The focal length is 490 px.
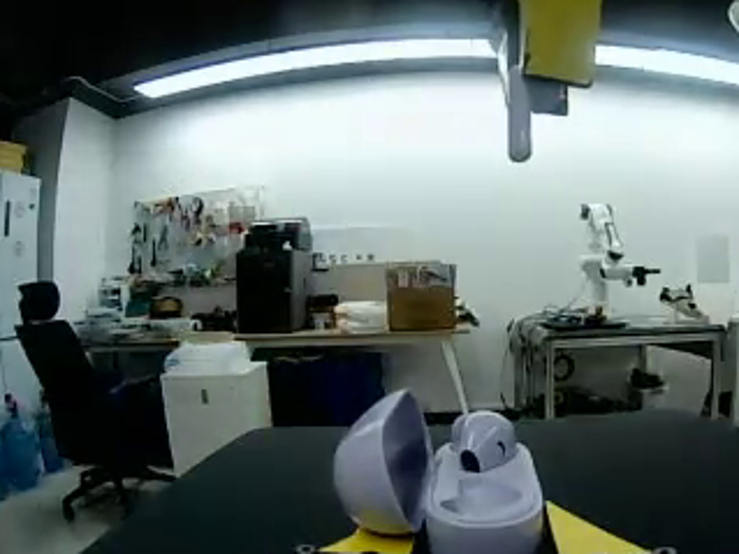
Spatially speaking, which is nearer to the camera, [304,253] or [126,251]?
[304,253]

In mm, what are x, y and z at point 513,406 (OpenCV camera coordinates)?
(911, 838, 2974)

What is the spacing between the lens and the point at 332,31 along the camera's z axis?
2852 mm

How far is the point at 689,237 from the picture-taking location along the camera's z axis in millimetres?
2776

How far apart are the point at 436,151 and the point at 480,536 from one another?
321.2 cm

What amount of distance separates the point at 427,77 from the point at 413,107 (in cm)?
25.6

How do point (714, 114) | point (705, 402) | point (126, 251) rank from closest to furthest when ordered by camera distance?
point (705, 402) < point (714, 114) < point (126, 251)

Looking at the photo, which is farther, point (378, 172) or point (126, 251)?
point (126, 251)

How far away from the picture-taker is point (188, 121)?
11.616ft

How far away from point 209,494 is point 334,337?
211.1cm

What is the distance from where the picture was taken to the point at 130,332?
9.449ft

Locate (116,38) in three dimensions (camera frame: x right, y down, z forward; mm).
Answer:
(-2038, -1808, 3068)

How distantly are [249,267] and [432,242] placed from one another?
3.773ft

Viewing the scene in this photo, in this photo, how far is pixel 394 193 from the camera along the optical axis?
10.383 ft

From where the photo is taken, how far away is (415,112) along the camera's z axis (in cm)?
320.3

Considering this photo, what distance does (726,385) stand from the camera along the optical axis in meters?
2.45

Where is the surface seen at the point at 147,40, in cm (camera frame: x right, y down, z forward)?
(-172.9, -171.7, 304.0)

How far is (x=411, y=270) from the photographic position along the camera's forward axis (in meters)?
2.51

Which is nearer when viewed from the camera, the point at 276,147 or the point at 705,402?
the point at 705,402

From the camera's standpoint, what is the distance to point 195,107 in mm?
3543

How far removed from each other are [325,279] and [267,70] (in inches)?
57.27

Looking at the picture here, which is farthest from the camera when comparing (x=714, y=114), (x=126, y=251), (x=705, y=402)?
(x=126, y=251)

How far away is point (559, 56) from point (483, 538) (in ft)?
0.40
